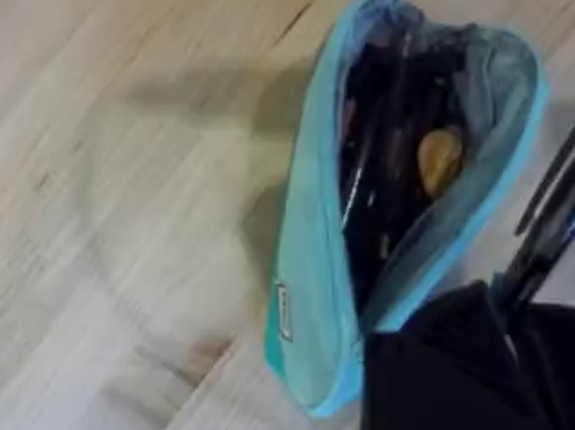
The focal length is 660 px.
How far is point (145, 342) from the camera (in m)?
0.41
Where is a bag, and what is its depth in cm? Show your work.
Position in the image: (319, 327)
Endpoints: (319, 415), (451, 25)
Apparent span = √((451 − 319)² + (415 − 25)²) = 412 px
Physical span ≈ 22.5 cm
Depth = focal length × physical span ÷ apparent span = 660 × 22.5 ÷ 412 = 36.0 cm
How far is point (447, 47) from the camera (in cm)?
37.4
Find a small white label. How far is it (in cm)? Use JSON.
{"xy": [282, 291], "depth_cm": 37.3}
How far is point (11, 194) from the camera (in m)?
0.39
